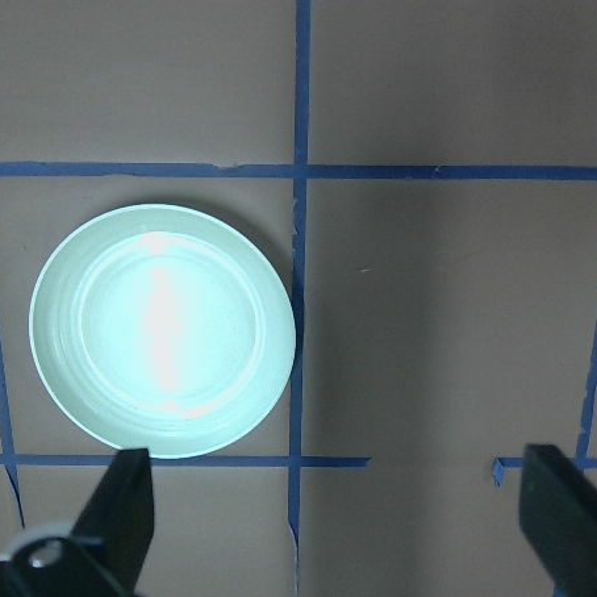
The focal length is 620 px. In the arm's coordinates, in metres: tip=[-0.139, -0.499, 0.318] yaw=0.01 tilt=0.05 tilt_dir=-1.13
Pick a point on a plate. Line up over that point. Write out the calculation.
Plate: pixel (162, 322)
Spot straight below the gripper: (307, 262)
Error right in the picture ≈ -0.111 m
Error up in the picture ≈ -0.044 m
Picture right, in the arm's axes = (cos(yaw), sin(yaw)) = (cos(0.01), sin(0.01)) = (1.000, 0.010)
Picture up, in the arm's axes = (-sin(yaw), cos(yaw)) = (-0.010, 1.000)
Move = error right × picture right + error up × picture up = -0.111 × (1.000, 0.010) + (-0.044) × (-0.010, 1.000) = (-0.111, -0.045) m
New position = tip + move = (-0.139, -0.499) + (-0.111, -0.045) = (-0.250, -0.544) m
Length of the move = √((-0.111)² + (-0.045)²) = 0.120 m
Lined up before moving (within 0.02 m)? 0.120 ≥ 0.02, so no
